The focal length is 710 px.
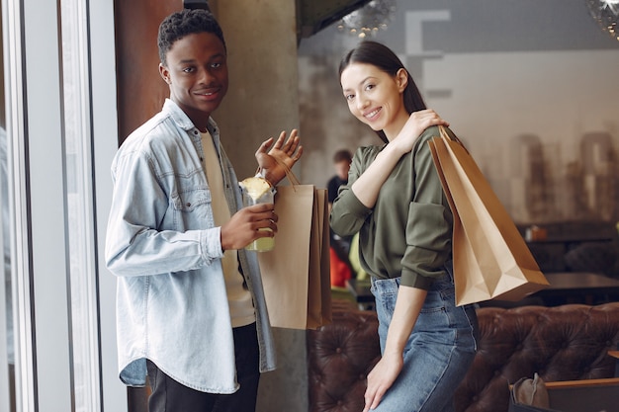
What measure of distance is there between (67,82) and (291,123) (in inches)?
46.7

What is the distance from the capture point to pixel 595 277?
4664 millimetres

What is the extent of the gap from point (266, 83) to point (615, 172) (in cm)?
496

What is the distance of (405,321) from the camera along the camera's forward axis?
1.58 meters

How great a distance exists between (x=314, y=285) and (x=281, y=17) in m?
1.63

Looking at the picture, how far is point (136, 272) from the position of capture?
1.55m

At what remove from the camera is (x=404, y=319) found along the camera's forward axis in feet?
5.16

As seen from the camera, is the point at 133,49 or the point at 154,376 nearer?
the point at 154,376

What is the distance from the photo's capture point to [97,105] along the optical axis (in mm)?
2453

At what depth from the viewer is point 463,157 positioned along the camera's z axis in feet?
5.19

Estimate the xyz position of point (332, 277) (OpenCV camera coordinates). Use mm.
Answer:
(178, 544, 5441)

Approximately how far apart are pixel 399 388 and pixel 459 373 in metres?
0.14

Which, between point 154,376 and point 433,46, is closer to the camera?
point 154,376

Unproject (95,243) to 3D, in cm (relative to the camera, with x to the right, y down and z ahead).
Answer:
(-71, 13, 237)

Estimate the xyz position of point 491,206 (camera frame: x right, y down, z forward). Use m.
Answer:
(0.40, 0.00, 1.56)

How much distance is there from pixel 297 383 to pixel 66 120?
1.59 meters

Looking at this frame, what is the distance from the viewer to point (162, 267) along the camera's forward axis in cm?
153

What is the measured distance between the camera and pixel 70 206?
7.25ft

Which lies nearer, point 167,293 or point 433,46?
point 167,293

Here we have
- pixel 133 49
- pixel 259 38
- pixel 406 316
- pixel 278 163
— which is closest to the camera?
pixel 406 316

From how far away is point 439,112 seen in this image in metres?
6.82

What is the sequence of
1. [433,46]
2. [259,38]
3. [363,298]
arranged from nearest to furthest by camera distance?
[259,38], [363,298], [433,46]

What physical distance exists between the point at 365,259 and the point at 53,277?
80 centimetres
